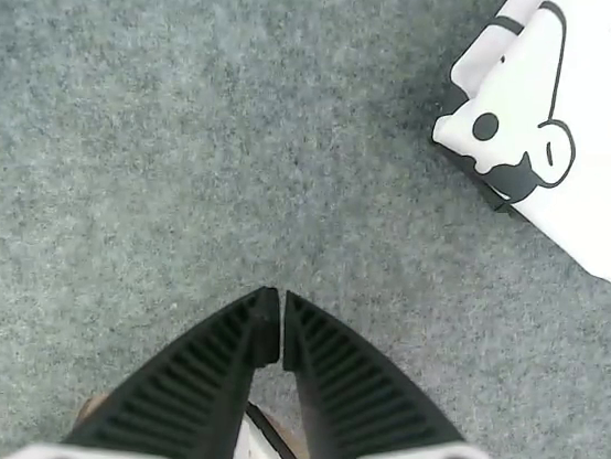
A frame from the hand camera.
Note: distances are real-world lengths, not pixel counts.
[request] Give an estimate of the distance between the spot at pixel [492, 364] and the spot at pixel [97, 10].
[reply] 25.4cm
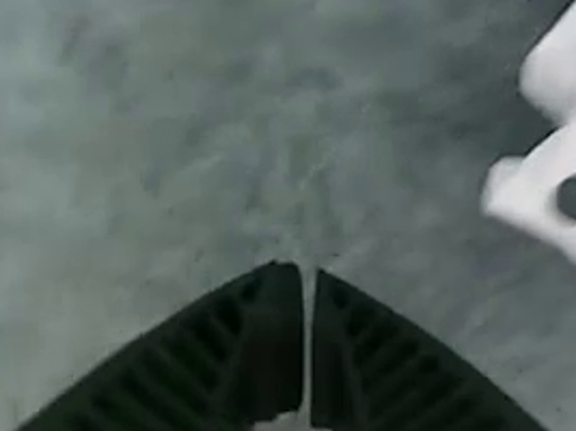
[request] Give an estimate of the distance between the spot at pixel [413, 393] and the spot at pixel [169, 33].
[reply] 14.6cm
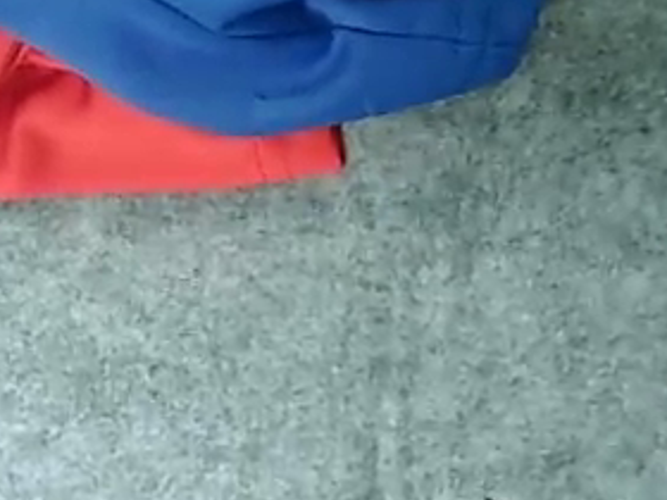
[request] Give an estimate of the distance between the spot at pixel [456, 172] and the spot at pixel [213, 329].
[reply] 6.4cm
